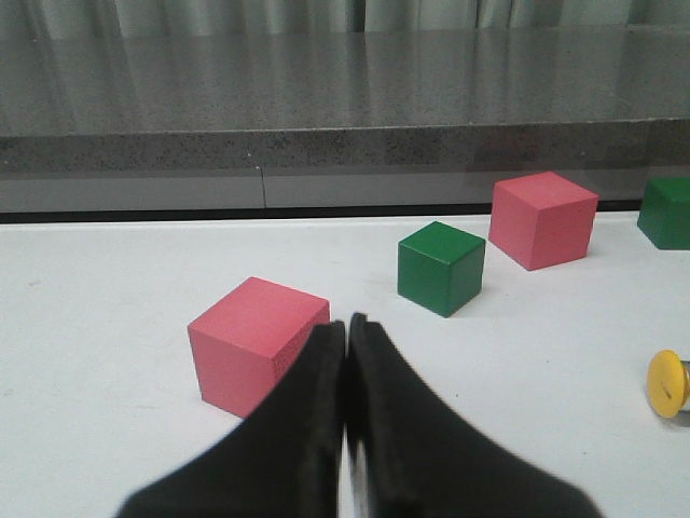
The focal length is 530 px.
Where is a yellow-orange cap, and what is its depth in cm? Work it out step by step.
Position in the image: (666, 375)
Endpoints: (668, 350), (668, 417)
Span in pixels = 417 - 350 = 67 px
Physical span ≈ 3.8 cm
Depth = focal length * physical span / span in pixels = 530 * 3.8 / 67 = 30.1 cm
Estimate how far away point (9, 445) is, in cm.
31.6
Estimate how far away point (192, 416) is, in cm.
33.1
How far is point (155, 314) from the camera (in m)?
0.42
